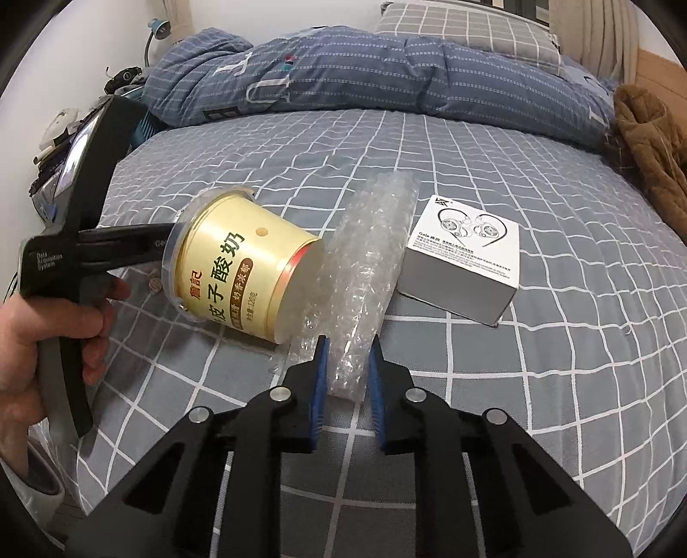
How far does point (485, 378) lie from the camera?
130 millimetres

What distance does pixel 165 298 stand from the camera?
186 mm

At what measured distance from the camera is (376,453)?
0.107m

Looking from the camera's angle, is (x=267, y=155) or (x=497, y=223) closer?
(x=497, y=223)

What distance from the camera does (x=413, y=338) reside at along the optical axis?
15.3 cm

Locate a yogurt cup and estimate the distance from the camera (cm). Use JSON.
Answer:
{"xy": [244, 266], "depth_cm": 11.7}

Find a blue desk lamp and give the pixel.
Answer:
(160, 28)

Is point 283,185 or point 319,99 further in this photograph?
point 319,99

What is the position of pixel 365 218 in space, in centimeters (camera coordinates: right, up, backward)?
(0.9, 3.6, -15.3)

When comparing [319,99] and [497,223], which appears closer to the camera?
[497,223]

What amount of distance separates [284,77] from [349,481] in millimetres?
783

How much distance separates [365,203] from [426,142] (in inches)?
13.14

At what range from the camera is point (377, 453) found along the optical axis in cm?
10.7

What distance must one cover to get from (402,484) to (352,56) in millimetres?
734

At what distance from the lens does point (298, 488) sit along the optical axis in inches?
3.71

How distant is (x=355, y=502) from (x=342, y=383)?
6.0 cm

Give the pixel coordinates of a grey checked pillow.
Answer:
[467, 25]

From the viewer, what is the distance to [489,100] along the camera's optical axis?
1.521 feet

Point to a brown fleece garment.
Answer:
[652, 142]

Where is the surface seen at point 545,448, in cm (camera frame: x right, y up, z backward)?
(10.8, -9.3, -9.3)

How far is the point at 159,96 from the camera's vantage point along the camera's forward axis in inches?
23.45
